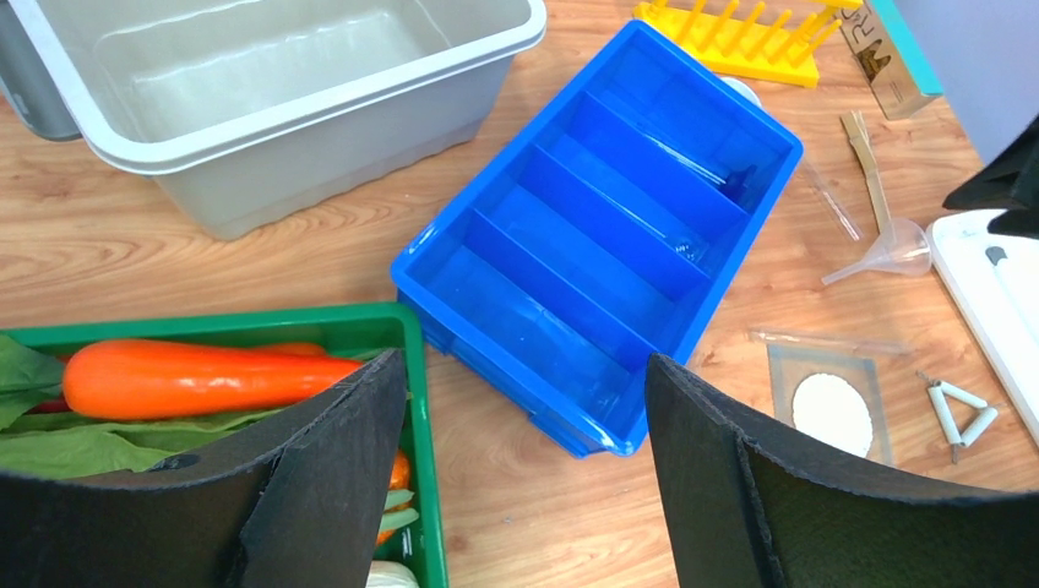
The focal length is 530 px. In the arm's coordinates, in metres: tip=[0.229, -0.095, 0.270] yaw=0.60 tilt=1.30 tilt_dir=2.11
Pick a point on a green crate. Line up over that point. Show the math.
Green crate: pixel (355, 330)
Going straight down, the gripper lands at: (441, 460)
Error right in the image ≈ -0.067 m
Error up in the image ≈ 0.079 m
Image right, in the arm's axes = (cos(yaw), sin(yaw)) = (cos(0.60), sin(0.60)) = (0.825, 0.565)
Image up, in the arm's axes = (-sin(yaw), cos(yaw)) = (-0.565, 0.825)
Move = error right × image right + error up × image up = -0.067 × (0.825, 0.565) + 0.079 × (-0.565, 0.825) = (-0.100, 0.027) m
New position = tip + move = (0.229, -0.095) + (-0.100, 0.027) = (0.129, -0.068) m
Distance to move = √((-0.100)² + 0.027²) = 0.104 m
Lined up already (within 0.02 m)? 0.104 ≥ 0.02, so no
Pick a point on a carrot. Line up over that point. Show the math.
Carrot: pixel (135, 379)
Going straight down, the gripper lands at: (441, 460)
Error right in the image ≈ -0.174 m
Error up in the image ≈ 0.027 m
Image right, in the arm's axes = (cos(yaw), sin(yaw)) = (cos(0.60), sin(0.60)) = (0.825, 0.565)
Image up, in the arm's axes = (-sin(yaw), cos(yaw)) = (-0.565, 0.825)
Move = error right × image right + error up × image up = -0.174 × (0.825, 0.565) + 0.027 × (-0.565, 0.825) = (-0.159, -0.076) m
New position = tip + move = (0.229, -0.095) + (-0.159, -0.076) = (0.070, -0.171) m
Distance to move = √((-0.159)² + (-0.076)²) = 0.176 m
Lined up already (within 0.02 m)? 0.176 ≥ 0.02, so no
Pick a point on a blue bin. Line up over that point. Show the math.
Blue bin: pixel (528, 299)
Going straight down, the gripper lands at: (441, 460)
Error right in the image ≈ 0.062 m
Error up in the image ≈ 0.131 m
Image right, in the arm's axes = (cos(yaw), sin(yaw)) = (cos(0.60), sin(0.60)) = (0.825, 0.565)
Image up, in the arm's axes = (-sin(yaw), cos(yaw)) = (-0.565, 0.825)
Move = error right × image right + error up × image up = 0.062 × (0.825, 0.565) + 0.131 × (-0.565, 0.825) = (-0.023, 0.143) m
New position = tip + move = (0.229, -0.095) + (-0.023, 0.143) = (0.206, 0.048) m
Distance to move = √((-0.023)² + 0.143²) = 0.145 m
Lined up already (within 0.02 m)? 0.145 ≥ 0.02, so no
